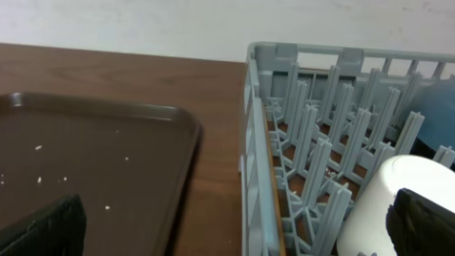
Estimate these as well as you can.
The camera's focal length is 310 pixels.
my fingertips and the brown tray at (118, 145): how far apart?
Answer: About 12.2 inches.
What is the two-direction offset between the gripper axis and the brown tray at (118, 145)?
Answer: Left by 5.4 inches / down by 5.0 inches.
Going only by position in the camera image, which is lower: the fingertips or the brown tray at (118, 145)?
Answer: The fingertips.
